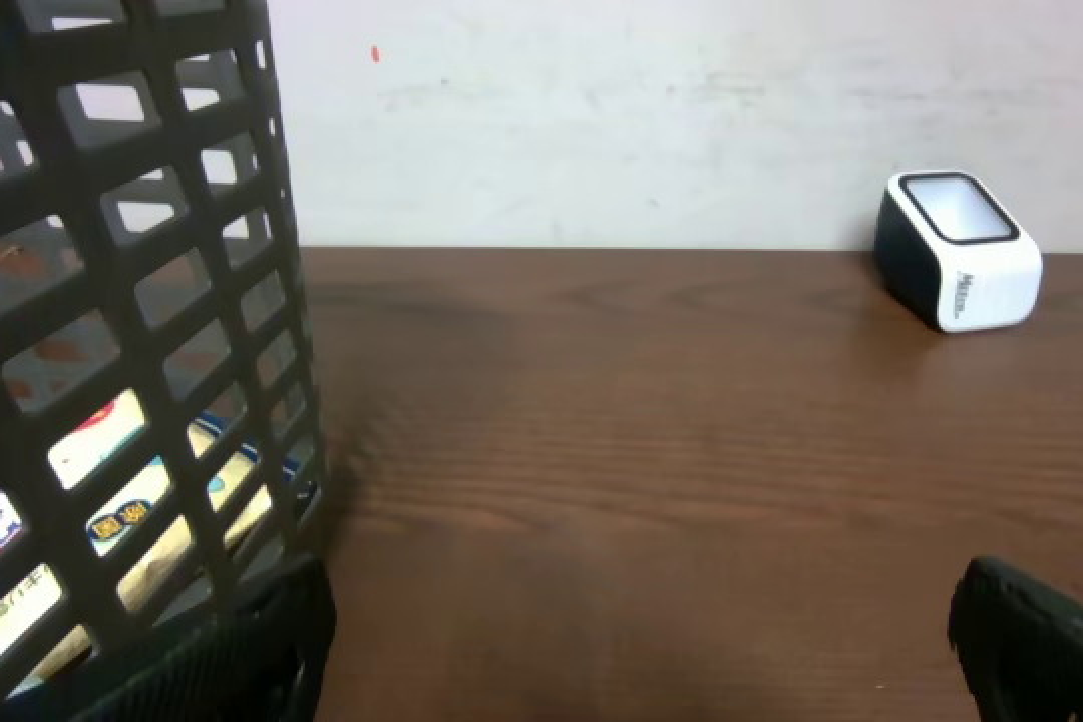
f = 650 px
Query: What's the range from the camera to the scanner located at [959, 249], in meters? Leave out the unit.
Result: 0.455
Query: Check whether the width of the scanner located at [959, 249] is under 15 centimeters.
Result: Yes
